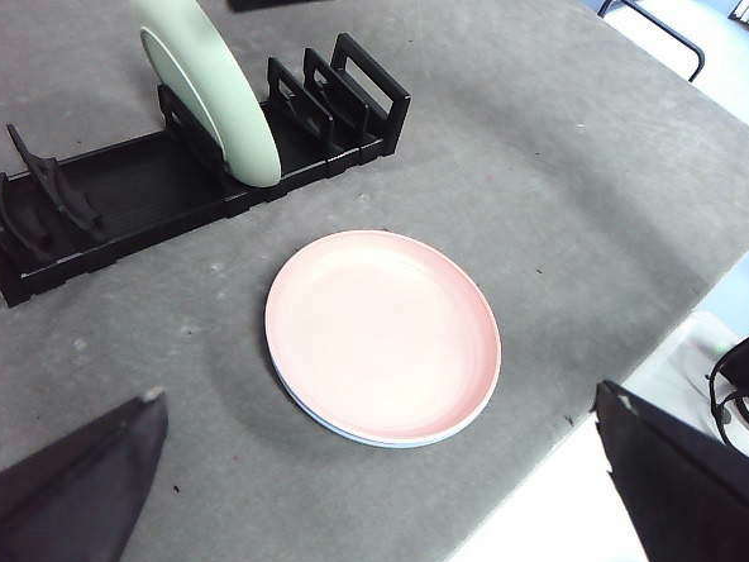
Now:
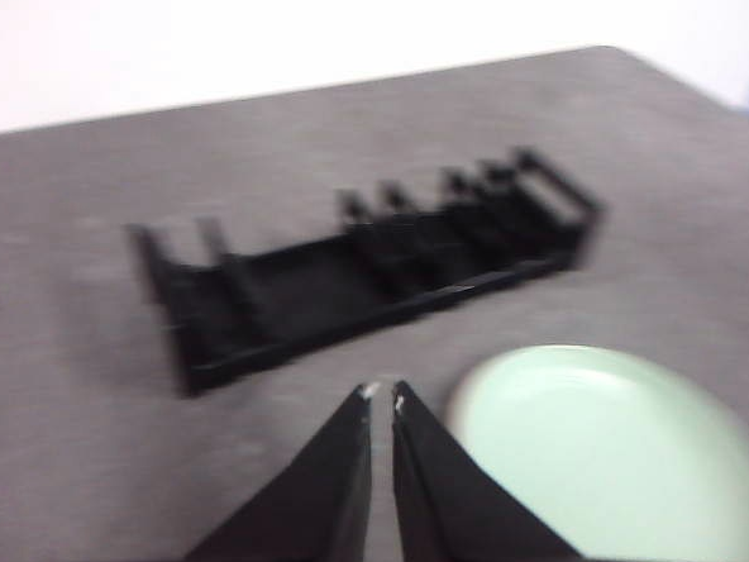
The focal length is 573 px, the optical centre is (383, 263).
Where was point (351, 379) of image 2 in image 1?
[177, 272]
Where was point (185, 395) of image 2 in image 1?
[10, 302]
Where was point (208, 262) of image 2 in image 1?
[18, 166]
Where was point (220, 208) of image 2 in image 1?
[26, 105]
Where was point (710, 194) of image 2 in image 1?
[518, 75]
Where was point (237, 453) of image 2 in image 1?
[69, 349]
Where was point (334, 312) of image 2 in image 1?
[158, 210]
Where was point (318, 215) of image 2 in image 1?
[136, 110]
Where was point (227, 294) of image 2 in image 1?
[41, 200]
